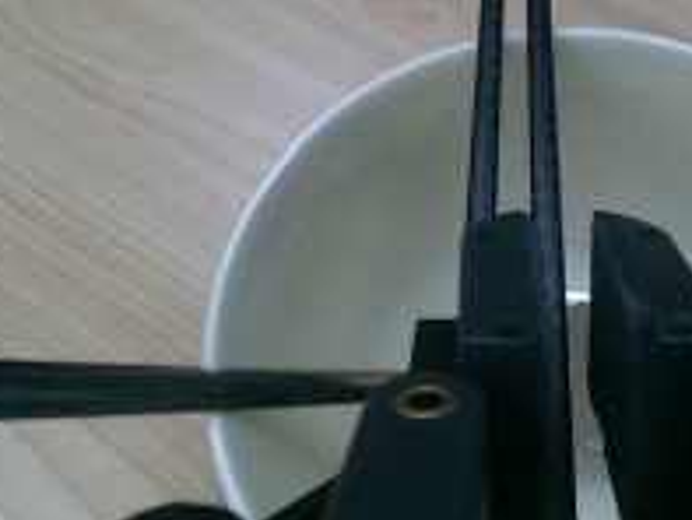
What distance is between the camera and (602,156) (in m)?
0.159

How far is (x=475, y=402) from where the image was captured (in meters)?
0.069

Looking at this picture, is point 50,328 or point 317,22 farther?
point 317,22

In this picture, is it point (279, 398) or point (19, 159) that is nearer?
point (279, 398)

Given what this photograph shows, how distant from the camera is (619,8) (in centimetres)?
24.1

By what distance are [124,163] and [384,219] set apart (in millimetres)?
114

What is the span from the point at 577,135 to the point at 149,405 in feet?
0.326

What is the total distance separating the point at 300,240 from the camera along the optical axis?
0.147m

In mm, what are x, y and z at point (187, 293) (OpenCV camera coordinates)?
(-41, 9, 218)

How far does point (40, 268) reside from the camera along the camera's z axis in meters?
0.231

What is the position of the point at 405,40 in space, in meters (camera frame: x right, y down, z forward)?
(0.020, -0.073, 0.250)

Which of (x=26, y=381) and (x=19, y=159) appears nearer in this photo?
(x=26, y=381)

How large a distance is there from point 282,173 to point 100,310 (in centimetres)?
9.9

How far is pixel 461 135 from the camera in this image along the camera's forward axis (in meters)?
0.159

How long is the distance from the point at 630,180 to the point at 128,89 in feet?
0.556

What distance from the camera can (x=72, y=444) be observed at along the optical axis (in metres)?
0.203

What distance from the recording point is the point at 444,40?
0.811 feet

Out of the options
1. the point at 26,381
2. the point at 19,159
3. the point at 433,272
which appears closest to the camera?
the point at 26,381

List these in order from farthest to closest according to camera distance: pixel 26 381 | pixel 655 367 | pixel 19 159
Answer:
pixel 19 159 → pixel 26 381 → pixel 655 367

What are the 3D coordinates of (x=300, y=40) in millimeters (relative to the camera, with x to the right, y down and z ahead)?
(-14, -73, 258)

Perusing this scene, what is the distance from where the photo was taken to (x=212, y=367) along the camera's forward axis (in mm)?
126

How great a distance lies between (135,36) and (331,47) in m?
0.069
